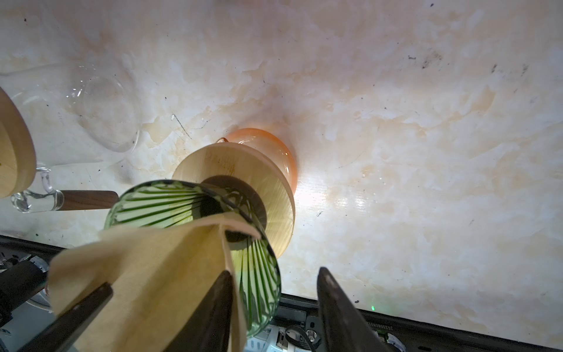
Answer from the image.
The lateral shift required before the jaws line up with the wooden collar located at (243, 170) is 2 centimetres to the left.
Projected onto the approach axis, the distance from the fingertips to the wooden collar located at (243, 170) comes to 6 centimetres.
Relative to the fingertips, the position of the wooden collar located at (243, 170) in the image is higher.
